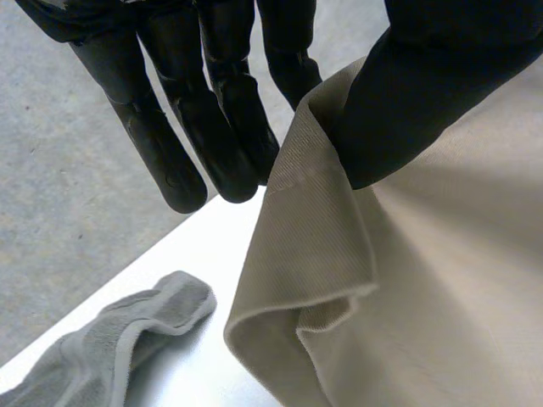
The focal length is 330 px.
The spot at <25, 174>: more than 300 millimeters from the lens or not? Answer yes or no.
yes

Which is nearer in depth, the spot at <158, 191> or the spot at <199, 369>?
the spot at <199, 369>

How far into the scene is the spot at <44, 256>, counting from the camera in mm?
573 millimeters

Need depth of the spot at <114, 346> from the camera. Report lengths in mm.
297 millimeters

Along the viewing direction, how far away is the spot at <174, 212> in mm?
693 millimeters

Where along the depth axis is the spot at <13, 303>, counting from the camera in mm?
558 millimeters

